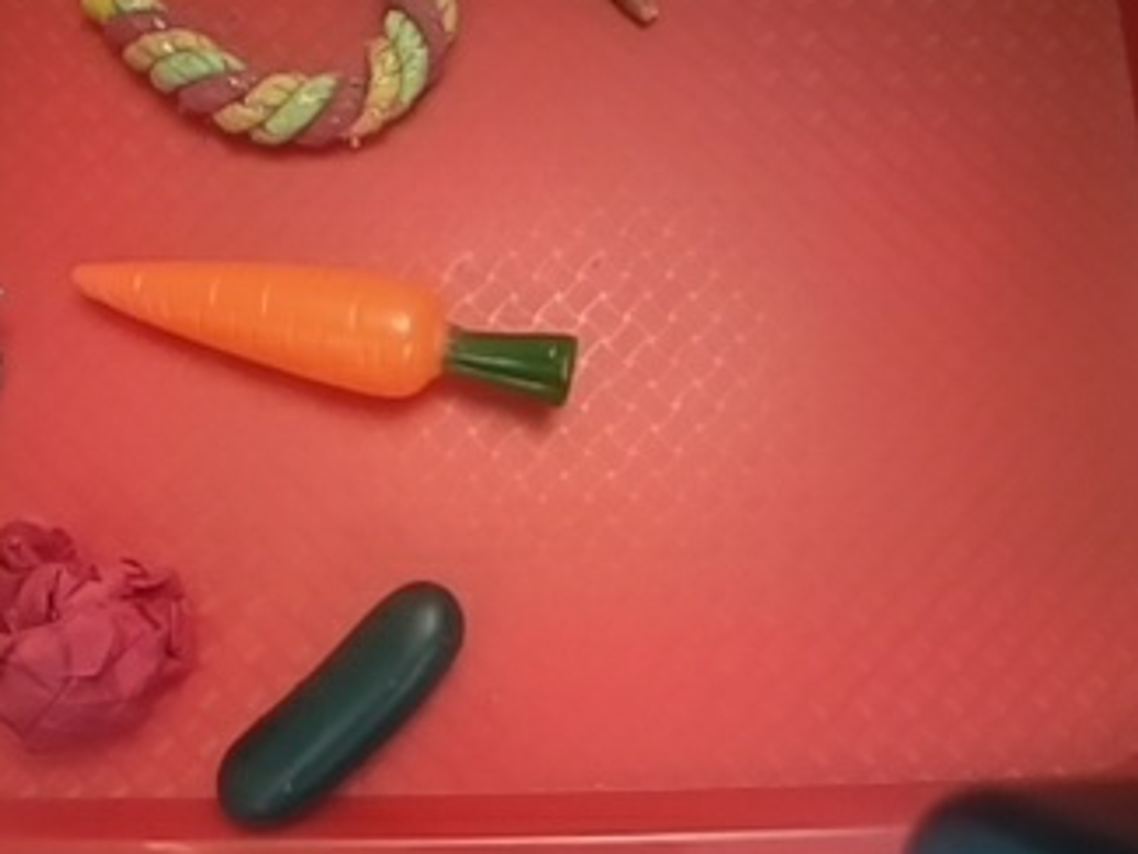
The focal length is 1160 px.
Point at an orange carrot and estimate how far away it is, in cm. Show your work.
Position in the image: (323, 327)
Edge pixels: (74, 276), (572, 376)
Apparent size = sqrt((572 - 74)**2 + (376 - 276)**2) = 508 px
True size ~ 12.7 cm
Depth = focal length * true size / apparent size = 1160 * 12.7 / 508 = 29.0 cm
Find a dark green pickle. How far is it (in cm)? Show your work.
Position in the image: (344, 701)
Edge pixels: (232, 820), (458, 601)
Apparent size = sqrt((458 - 232)**2 + (820 - 601)**2) = 315 px
True size ~ 7.2 cm
Depth = focal length * true size / apparent size = 1160 * 7.2 / 315 = 26.5 cm
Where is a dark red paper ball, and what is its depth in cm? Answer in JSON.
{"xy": [82, 638], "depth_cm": 25.0}
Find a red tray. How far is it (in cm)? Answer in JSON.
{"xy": [915, 341], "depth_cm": 29.4}
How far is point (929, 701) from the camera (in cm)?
28.4
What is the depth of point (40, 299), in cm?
29.1
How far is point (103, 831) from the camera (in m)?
0.269
